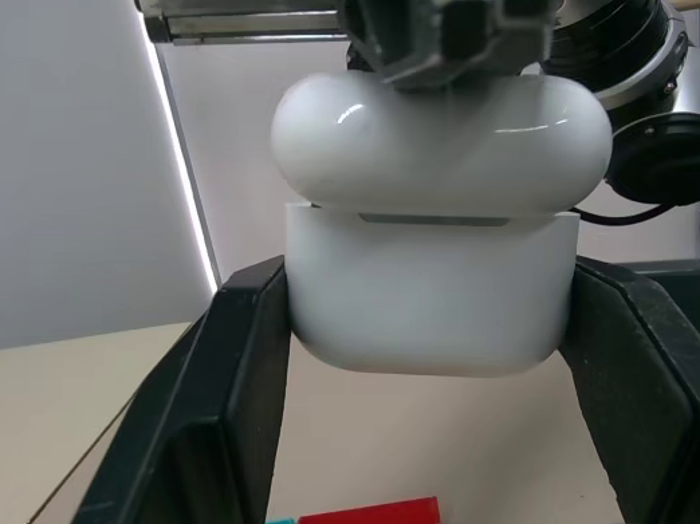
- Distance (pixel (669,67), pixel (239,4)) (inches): 9.0
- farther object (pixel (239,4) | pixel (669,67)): pixel (669,67)
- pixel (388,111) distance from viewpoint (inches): 2.8
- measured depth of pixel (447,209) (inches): 3.0
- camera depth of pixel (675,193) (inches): 10.8
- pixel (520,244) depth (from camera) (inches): 3.1
